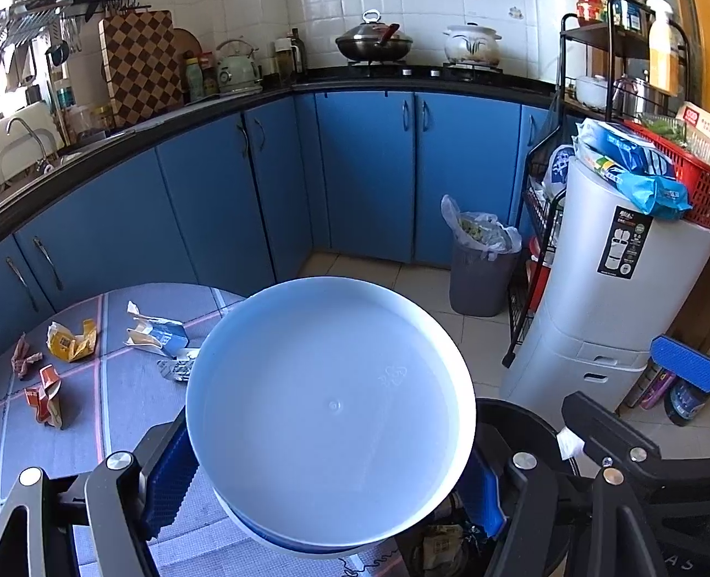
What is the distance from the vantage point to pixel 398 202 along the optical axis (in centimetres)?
130.8

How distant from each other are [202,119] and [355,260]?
0.941m

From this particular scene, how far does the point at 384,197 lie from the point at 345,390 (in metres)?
1.296

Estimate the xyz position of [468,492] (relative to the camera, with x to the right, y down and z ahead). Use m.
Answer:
(0.032, 0.053, 0.075)

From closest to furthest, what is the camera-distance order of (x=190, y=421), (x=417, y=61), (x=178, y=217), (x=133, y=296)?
(x=190, y=421) → (x=133, y=296) → (x=178, y=217) → (x=417, y=61)

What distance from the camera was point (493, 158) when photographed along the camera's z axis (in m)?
1.091

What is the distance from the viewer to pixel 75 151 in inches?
26.82

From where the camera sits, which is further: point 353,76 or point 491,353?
point 353,76

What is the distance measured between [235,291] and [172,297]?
2.147 feet

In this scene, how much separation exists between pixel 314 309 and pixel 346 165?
1.282 m

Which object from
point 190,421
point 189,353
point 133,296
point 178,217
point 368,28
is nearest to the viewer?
point 190,421

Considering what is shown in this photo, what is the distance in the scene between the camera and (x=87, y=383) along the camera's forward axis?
27.8cm

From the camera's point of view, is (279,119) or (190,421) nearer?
(190,421)

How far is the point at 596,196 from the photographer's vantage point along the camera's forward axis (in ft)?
1.489

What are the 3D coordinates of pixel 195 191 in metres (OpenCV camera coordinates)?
(-0.402, -0.255, 0.779)

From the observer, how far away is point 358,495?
2.40 inches

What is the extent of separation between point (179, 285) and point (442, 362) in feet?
1.363

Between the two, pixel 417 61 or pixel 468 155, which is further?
pixel 417 61

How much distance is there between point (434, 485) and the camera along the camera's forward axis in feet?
0.207

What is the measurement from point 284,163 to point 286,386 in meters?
1.231

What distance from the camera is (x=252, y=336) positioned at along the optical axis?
3.20 inches

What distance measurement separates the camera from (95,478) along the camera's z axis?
0.053m

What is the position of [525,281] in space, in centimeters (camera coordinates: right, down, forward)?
(63.8, -3.2, 115.5)
